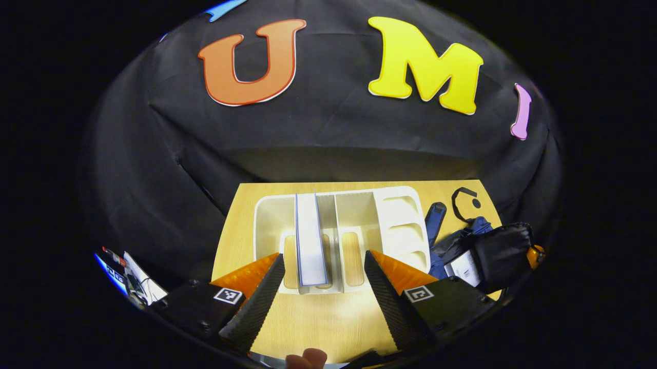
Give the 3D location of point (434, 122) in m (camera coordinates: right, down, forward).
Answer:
(0.308, -0.209, 0.361)

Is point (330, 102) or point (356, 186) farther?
point (356, 186)

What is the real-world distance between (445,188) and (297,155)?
0.580 m

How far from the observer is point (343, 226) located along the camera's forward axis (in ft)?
1.424

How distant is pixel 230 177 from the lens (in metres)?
0.554

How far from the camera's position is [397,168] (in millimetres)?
511

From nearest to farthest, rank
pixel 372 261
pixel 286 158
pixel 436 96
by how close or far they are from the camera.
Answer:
pixel 372 261, pixel 436 96, pixel 286 158

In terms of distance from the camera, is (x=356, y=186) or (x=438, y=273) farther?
(x=356, y=186)

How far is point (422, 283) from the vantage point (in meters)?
0.073

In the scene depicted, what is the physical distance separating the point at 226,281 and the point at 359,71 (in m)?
0.438

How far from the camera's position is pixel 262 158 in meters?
0.480

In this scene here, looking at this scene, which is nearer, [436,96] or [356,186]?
[436,96]

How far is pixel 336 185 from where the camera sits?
1.853 ft

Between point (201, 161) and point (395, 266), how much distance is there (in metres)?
0.636

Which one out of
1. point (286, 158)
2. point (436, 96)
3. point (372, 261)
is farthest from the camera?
point (286, 158)

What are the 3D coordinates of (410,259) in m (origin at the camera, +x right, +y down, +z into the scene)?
(0.164, 0.162, 0.261)

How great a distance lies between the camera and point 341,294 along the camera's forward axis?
0.321m

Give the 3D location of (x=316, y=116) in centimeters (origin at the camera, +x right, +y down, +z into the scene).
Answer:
(-2.7, -20.0, 37.2)

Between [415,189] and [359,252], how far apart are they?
1.109 ft

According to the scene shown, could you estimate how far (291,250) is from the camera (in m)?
0.389

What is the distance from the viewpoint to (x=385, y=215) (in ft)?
0.955

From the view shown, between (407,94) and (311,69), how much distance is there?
237 mm

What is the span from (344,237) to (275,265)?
34.1 cm
